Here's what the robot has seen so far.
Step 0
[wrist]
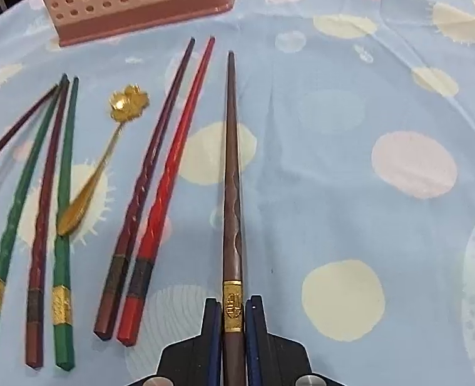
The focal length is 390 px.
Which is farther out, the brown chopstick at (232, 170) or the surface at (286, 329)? The brown chopstick at (232, 170)
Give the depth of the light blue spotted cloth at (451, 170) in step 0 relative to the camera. Approx. 178 millimeters
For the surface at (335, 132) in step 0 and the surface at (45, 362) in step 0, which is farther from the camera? The surface at (335, 132) in step 0
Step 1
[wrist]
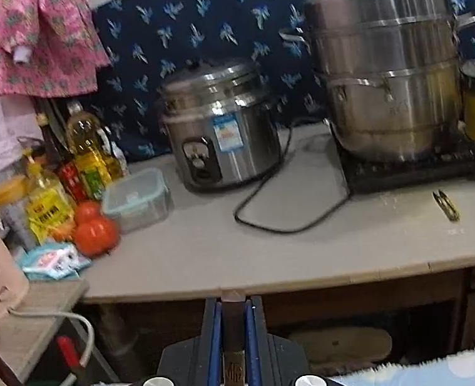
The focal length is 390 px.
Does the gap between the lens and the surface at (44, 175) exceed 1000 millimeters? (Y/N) N
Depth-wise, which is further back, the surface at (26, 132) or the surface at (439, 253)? The surface at (26, 132)
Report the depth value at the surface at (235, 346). Approx. 111 millimeters
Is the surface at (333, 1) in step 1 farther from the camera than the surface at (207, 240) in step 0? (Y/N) Y
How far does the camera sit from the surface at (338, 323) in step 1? Approx. 968 millimeters
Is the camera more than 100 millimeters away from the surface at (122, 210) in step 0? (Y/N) Y
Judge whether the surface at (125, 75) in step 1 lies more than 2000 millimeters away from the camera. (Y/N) N
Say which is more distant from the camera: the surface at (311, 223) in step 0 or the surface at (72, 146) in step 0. The surface at (72, 146) in step 0
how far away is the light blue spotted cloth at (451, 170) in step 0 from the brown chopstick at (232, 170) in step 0 Approx. 112 millimeters
